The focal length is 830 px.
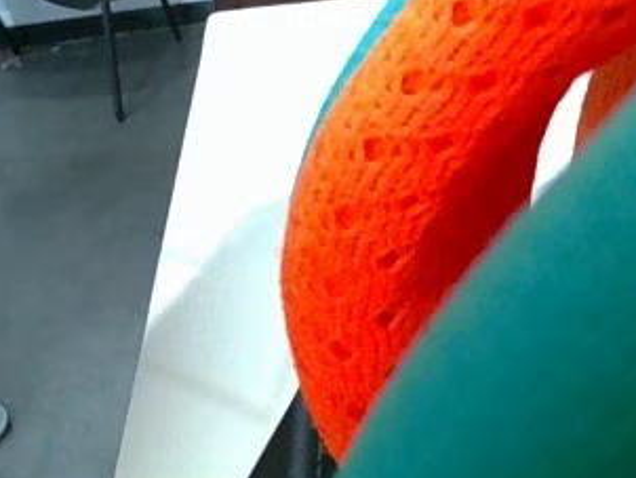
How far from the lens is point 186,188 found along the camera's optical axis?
1.605ft

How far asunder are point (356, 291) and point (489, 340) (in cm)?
1.2

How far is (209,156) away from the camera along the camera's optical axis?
1.677ft

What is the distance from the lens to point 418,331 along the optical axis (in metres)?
0.060

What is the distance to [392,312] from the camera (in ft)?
0.194

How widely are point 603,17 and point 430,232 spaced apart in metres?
0.018

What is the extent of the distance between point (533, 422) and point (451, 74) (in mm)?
22

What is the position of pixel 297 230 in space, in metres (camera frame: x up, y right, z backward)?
(0.001, -0.001, -0.060)

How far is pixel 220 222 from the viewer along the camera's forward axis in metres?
0.463

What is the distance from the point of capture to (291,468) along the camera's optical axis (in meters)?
0.064

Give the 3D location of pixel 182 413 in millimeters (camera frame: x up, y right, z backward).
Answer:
(-78, -60, -368)

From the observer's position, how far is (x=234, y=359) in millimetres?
385

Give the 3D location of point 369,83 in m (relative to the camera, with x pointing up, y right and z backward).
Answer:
(0.010, 0.003, -0.054)

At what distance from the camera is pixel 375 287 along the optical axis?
0.058m

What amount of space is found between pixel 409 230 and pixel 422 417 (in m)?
0.013

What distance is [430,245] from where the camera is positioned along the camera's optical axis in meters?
0.057
